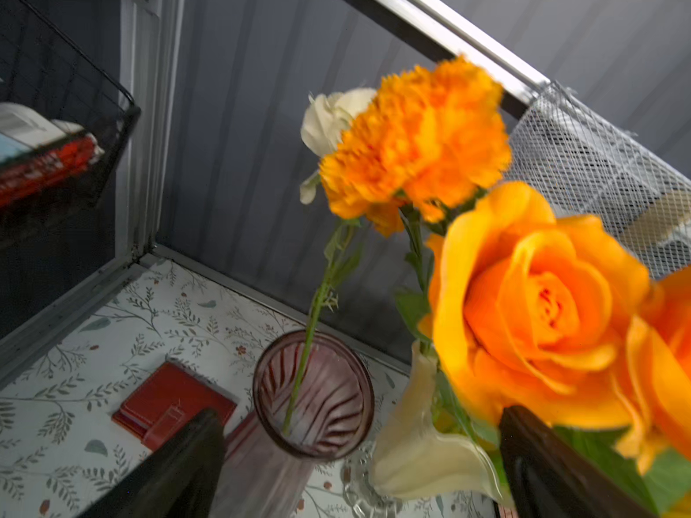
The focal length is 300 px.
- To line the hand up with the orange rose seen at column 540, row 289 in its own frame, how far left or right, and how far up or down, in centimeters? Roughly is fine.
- 6 cm right and 4 cm up.
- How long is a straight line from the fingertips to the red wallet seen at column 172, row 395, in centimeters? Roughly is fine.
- Roughly 35 cm.
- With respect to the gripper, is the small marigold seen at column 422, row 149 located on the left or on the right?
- Right.
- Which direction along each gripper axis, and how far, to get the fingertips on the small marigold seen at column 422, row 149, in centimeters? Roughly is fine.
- 2 cm right, 7 cm up and 4 cm forward.
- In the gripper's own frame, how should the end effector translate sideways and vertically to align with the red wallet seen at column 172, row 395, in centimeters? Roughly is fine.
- 22 cm left and 21 cm down.
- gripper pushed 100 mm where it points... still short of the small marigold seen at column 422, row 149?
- No.
